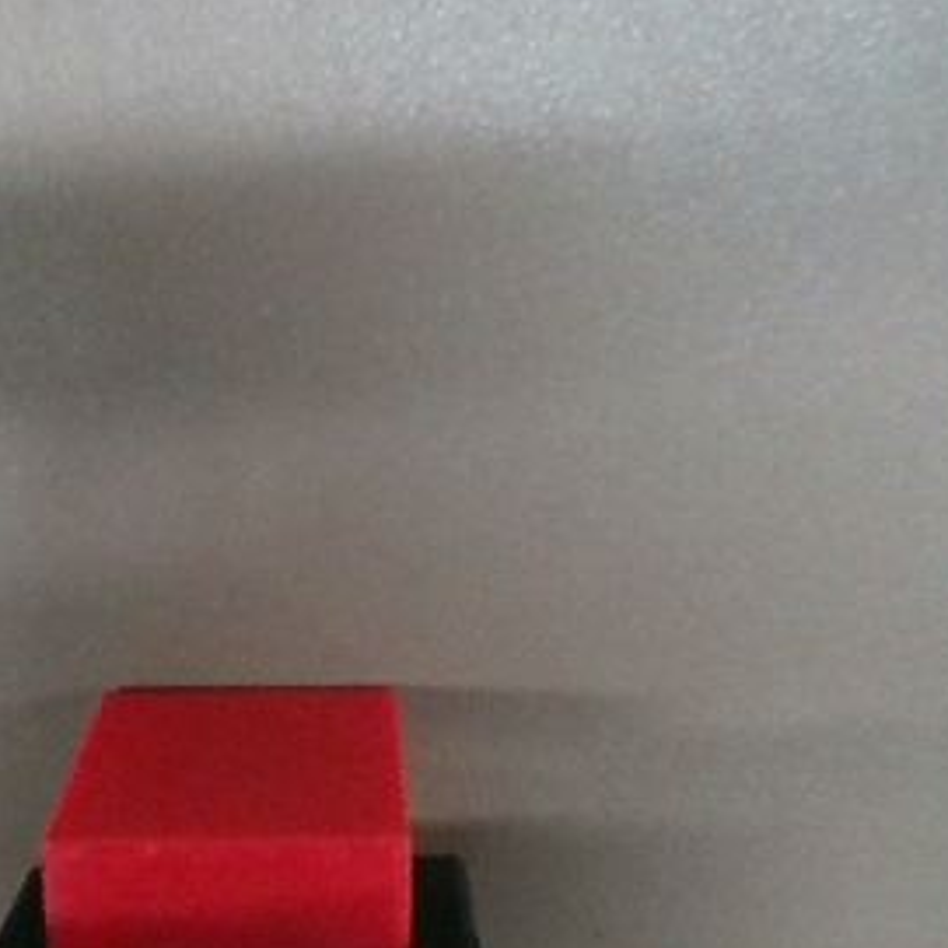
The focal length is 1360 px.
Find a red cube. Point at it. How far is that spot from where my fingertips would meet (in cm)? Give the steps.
Where the fingertips would meet: pixel (245, 932), depth ~ 16.4 cm
Red cube: pixel (229, 844), depth ~ 12.5 cm
Forward = object depth - fingertip depth = 12.5 - 16.4 = -3.9 cm
Right of the fingertips ~ 0.1 cm
Down from the fingertips ~ -2.2 cm
Straight-line distance = sqrt(forward**2 + right**2 + down**2) = sqrt((-3.9)**2 + 0.1**2 + (-2.2)**2) = 4.5 cm
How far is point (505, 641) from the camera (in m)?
0.152
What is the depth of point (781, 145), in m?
0.138
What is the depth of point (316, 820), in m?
0.128
